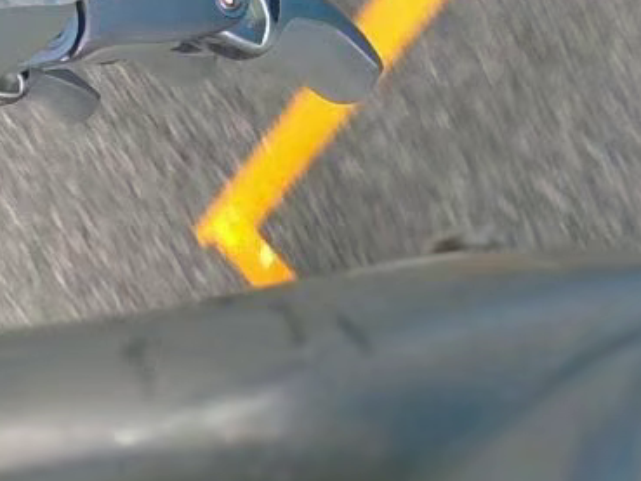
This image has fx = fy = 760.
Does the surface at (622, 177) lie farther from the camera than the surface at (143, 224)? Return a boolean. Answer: False
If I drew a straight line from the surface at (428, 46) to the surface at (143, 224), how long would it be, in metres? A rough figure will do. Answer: 0.30
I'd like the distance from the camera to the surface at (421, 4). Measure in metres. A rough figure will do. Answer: 0.57
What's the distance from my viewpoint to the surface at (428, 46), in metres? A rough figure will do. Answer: 0.57
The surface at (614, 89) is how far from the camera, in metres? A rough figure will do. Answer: 0.54
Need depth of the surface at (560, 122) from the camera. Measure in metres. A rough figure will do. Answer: 0.56
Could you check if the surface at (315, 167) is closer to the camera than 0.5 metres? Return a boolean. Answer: False
